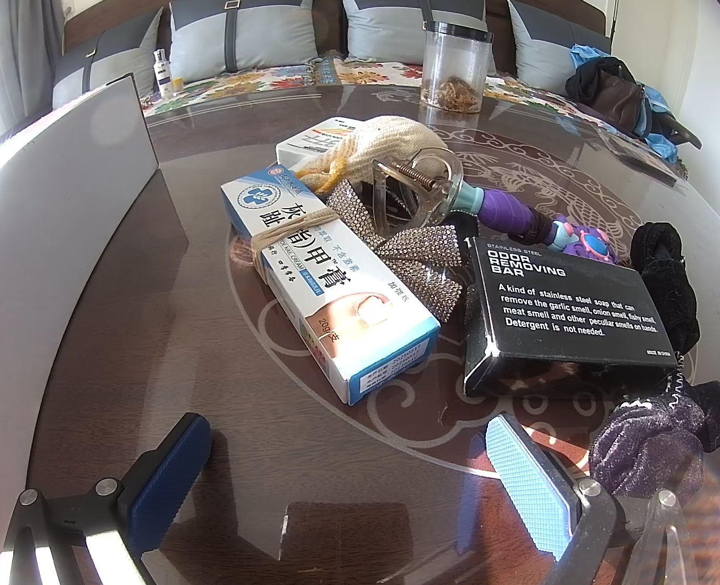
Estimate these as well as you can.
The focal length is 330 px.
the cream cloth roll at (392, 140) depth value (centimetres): 17.9
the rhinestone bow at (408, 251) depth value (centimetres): 13.6
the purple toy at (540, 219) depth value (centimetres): 15.8
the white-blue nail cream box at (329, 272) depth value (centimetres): 12.7
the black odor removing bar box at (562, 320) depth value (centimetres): 10.2
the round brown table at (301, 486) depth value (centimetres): 9.5
